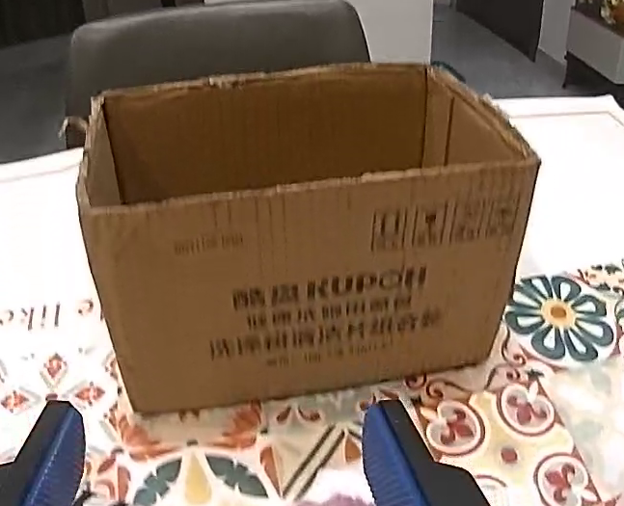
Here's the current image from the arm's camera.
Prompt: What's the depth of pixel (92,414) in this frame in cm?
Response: The camera is 34.9 centimeters from pixel (92,414).

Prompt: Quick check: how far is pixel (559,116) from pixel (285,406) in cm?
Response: 53.5 centimeters

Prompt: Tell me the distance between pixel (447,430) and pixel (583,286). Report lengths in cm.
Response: Straight line: 19.0 centimeters.

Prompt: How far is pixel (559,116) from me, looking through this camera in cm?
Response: Maybe 68.8 centimeters.

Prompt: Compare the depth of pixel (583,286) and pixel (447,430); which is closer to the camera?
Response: Pixel (447,430) is closest.

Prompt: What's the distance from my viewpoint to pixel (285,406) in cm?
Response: It's roughly 36.1 centimeters from the lens.

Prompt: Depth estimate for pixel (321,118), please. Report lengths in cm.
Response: Its depth is about 40.9 centimeters.

